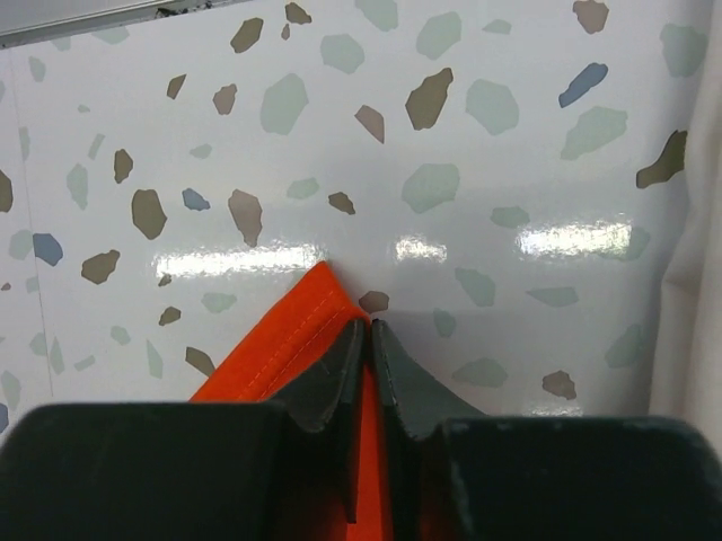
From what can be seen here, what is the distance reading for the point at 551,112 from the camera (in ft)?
0.45

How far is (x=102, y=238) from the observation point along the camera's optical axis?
17.2cm

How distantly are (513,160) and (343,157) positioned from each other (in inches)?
2.19

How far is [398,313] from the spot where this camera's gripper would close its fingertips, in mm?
13

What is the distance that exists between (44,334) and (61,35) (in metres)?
0.12

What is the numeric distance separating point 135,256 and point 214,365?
2.06 inches

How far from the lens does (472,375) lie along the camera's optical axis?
14.9cm

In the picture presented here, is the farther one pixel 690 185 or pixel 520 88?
pixel 520 88

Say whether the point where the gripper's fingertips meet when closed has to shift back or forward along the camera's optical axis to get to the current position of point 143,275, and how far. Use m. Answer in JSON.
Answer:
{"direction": "forward", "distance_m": 0.021}

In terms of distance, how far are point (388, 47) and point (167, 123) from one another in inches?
3.33

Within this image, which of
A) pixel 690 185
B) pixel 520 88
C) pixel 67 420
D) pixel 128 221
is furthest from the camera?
pixel 128 221

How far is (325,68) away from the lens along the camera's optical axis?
0.487 feet

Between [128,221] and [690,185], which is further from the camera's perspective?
[128,221]

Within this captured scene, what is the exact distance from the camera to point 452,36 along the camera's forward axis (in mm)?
140

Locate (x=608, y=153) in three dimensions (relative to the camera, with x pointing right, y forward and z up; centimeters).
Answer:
(7.3, 13.4, 3.8)

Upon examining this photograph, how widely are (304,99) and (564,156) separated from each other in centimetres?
8.7

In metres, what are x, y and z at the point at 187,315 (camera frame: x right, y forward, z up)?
(-0.069, 0.168, -0.014)

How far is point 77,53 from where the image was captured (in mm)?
167

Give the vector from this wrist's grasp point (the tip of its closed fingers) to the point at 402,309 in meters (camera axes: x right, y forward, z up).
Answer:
(0.012, 0.002, 0.007)

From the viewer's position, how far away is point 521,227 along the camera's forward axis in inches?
5.55

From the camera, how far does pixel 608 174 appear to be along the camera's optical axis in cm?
13.4

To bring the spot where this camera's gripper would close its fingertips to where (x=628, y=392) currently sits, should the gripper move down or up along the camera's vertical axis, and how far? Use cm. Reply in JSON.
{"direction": "down", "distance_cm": 1.9}

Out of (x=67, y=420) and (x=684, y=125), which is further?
(x=684, y=125)

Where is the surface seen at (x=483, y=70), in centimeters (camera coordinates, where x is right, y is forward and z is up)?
(3.6, 13.9, 6.5)

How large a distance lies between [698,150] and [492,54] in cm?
6.4

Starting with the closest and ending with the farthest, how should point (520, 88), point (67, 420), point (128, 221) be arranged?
point (67, 420) < point (520, 88) < point (128, 221)

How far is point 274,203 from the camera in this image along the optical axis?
157 millimetres
